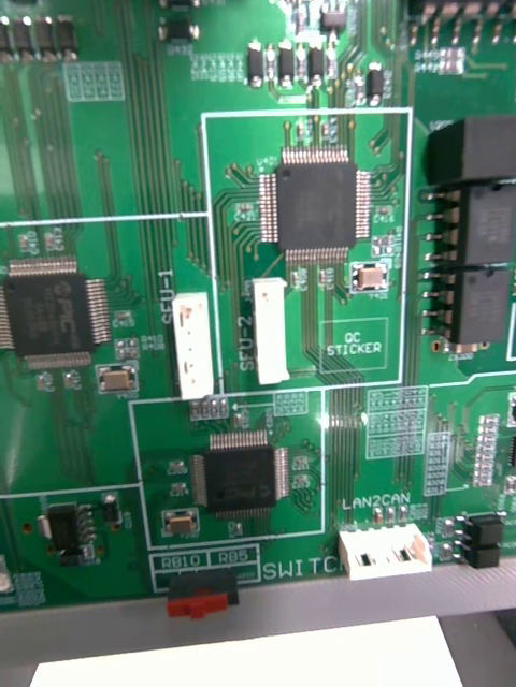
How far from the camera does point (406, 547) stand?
6.3 cm

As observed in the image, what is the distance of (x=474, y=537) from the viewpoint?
0.214ft

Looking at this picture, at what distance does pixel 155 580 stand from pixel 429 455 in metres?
0.045

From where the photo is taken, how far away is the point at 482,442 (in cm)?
6.2

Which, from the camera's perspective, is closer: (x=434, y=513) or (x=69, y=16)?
(x=69, y=16)

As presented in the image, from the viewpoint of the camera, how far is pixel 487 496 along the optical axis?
65 mm

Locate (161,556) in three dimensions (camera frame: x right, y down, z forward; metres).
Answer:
(-0.013, 0.032, 0.063)

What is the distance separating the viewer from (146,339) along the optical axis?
5.4 cm

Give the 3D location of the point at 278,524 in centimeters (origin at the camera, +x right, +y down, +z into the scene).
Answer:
(0.4, 2.7, 6.3)

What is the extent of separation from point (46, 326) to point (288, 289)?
1.20 inches

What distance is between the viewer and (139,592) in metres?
0.064

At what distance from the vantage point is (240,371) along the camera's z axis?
5.6 centimetres

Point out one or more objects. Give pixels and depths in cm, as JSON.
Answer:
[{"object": "board", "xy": [313, 215], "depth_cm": 5.1}]

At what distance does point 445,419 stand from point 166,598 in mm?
50

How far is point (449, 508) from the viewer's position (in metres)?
0.065

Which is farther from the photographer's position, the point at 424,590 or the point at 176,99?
the point at 424,590

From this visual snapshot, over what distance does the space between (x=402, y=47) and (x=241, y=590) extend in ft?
0.253

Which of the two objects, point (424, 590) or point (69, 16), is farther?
point (424, 590)
